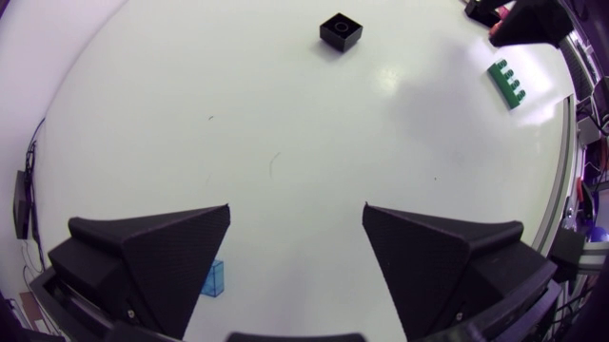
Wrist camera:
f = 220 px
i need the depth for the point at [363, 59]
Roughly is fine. 8 in
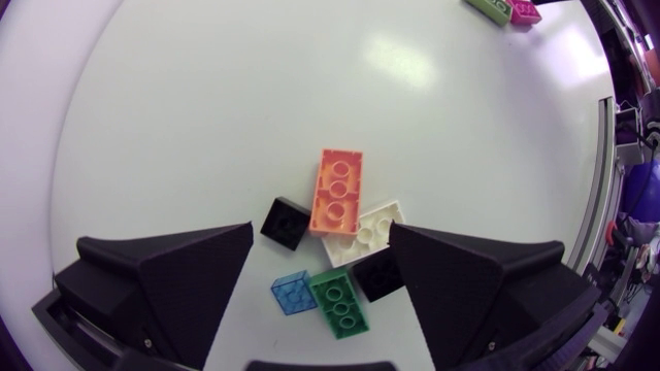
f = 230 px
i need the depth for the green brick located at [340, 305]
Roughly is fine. 7 in
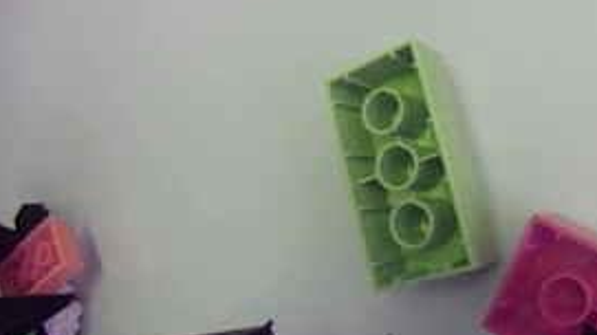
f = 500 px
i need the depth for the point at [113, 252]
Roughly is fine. 11 in
